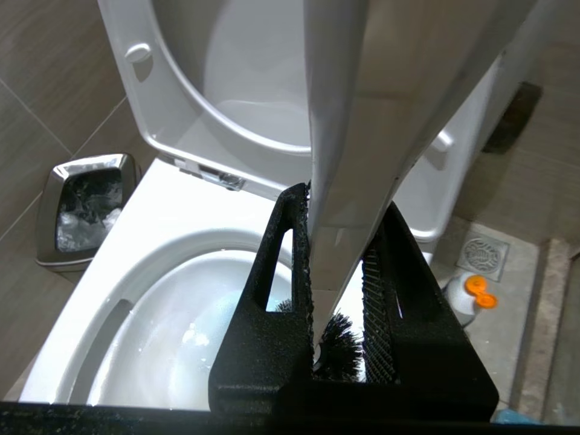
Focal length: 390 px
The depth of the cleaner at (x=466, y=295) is 0.602 metres.
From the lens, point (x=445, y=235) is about 0.908 metres away.
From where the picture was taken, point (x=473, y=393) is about 0.067 metres away.
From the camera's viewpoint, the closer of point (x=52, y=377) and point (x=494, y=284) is point (x=52, y=377).
